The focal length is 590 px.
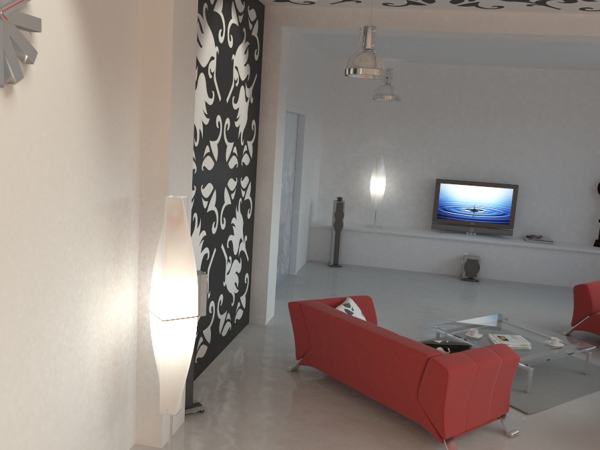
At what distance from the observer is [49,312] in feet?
9.82

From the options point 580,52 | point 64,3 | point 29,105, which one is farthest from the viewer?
point 580,52

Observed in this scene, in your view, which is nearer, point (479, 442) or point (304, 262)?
point (479, 442)

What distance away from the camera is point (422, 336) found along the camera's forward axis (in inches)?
265

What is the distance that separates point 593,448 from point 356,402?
1.83m

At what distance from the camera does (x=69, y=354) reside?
320cm

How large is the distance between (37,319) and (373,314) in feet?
11.3

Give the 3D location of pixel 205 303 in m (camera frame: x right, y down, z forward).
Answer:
(-0.72, 0.59, 4.47)

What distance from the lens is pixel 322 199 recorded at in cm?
1083

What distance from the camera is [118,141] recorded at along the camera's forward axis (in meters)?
3.52

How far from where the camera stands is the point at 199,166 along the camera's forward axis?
4857 millimetres

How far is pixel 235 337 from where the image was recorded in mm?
6329

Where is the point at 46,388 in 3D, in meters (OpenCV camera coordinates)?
(-1.29, 0.84, 3.03)

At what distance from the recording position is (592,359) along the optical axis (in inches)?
249

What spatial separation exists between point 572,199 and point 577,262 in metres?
1.13

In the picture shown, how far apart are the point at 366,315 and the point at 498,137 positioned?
18.8 feet

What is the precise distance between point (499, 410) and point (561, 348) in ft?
5.14

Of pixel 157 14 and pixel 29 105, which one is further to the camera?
pixel 157 14

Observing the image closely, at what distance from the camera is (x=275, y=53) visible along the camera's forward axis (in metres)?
6.34

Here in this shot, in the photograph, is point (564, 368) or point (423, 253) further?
point (423, 253)

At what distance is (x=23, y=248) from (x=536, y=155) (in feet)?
29.7

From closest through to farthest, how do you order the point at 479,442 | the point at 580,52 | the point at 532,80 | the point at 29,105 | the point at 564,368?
the point at 29,105 < the point at 479,442 < the point at 564,368 < the point at 580,52 < the point at 532,80

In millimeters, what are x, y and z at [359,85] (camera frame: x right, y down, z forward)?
(1045, -2445, 10416)
